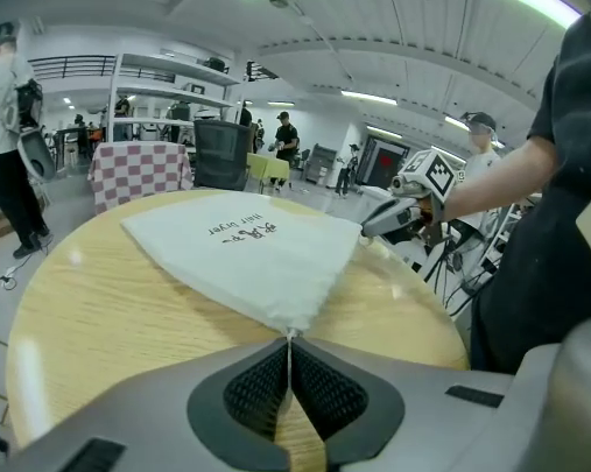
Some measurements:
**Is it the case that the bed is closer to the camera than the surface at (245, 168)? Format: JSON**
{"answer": null}

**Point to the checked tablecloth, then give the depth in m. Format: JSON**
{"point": [140, 175], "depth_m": 0.93}

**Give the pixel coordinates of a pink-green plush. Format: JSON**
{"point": null}

